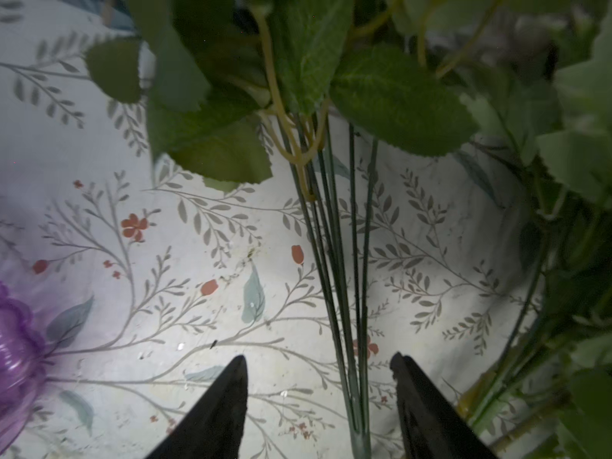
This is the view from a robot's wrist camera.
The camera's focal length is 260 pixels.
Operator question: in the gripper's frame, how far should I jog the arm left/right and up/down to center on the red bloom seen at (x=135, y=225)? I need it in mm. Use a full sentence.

The sideways and vertical offset from the gripper's axis to the red bloom seen at (x=135, y=225) is 96 mm left and 27 mm up.

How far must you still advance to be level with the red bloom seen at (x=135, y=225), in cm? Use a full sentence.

The red bloom seen at (x=135, y=225) lies ahead of the gripper tips, along the gripper axis, by 5.8 cm.

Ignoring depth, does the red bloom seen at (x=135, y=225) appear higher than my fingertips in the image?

Yes.

